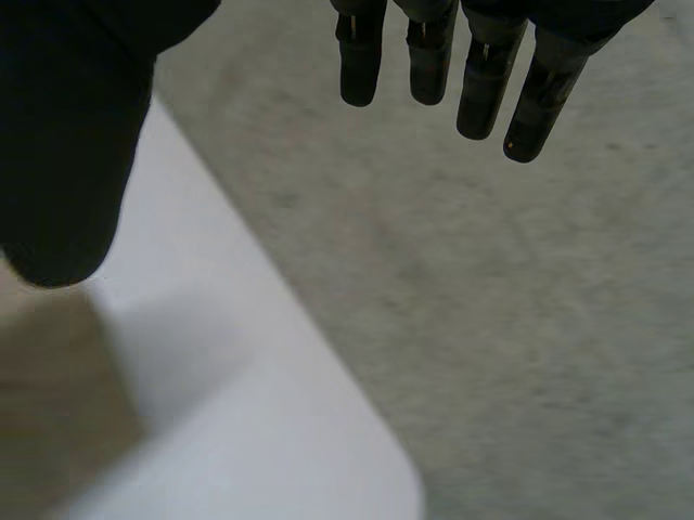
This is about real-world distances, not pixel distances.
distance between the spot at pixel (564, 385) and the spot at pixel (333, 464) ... 32.9 cm
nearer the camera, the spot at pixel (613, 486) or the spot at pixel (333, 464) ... the spot at pixel (333, 464)
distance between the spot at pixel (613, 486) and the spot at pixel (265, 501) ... 50.1 cm
